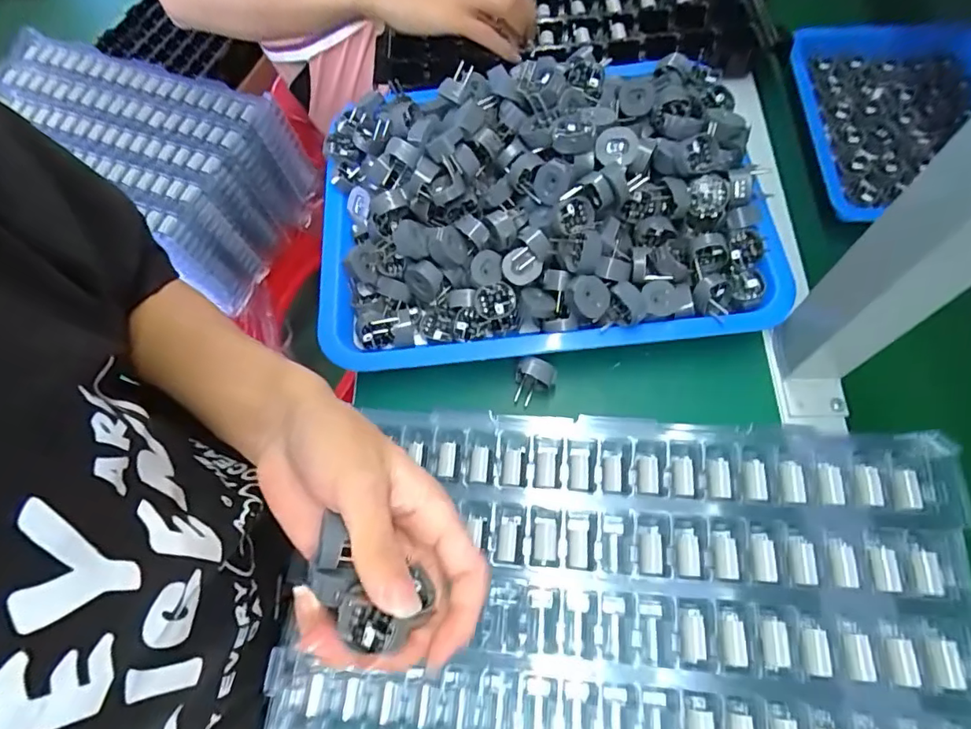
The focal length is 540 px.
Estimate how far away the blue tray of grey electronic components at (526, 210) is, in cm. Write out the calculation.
Endpoints: (319, 288), (781, 240)
True size ~ 34.6 cm
Size in pixels = sqrt((781 - 319)**2 + (288 - 240)**2) = 464 px
Depth = focal length * true size / size in pixels = 540 * 34.6 / 464 = 40.3 cm
